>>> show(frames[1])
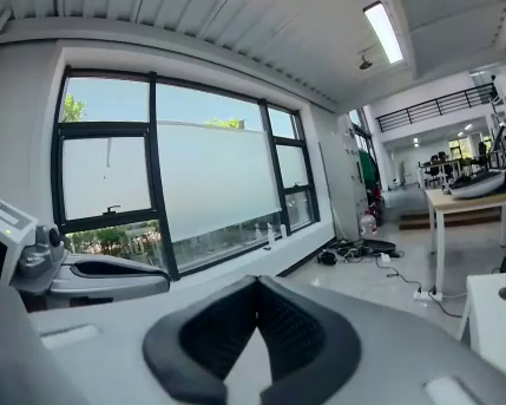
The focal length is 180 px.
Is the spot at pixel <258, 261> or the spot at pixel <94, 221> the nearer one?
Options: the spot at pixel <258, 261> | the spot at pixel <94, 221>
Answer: the spot at pixel <94, 221>
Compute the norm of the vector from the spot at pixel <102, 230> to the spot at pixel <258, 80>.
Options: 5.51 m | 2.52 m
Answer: 2.52 m
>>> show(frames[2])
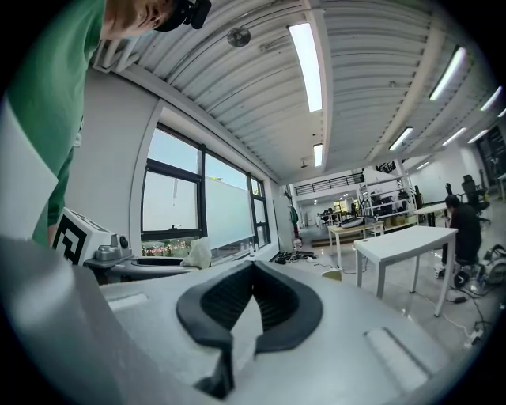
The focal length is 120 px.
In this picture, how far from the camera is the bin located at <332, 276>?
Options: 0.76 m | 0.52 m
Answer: 0.76 m
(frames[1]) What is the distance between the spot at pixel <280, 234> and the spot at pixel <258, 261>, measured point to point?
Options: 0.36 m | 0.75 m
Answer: 0.75 m
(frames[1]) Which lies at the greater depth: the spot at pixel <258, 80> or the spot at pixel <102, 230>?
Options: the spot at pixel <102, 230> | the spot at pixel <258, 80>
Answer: the spot at pixel <258, 80>
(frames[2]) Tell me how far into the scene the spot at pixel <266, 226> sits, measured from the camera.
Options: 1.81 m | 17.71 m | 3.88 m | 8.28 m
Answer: 3.88 m
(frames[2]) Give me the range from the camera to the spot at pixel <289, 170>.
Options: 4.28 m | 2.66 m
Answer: 4.28 m
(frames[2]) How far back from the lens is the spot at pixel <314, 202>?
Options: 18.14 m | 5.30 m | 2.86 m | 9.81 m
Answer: 5.30 m
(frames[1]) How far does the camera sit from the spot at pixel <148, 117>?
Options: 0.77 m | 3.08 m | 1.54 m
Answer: 1.54 m
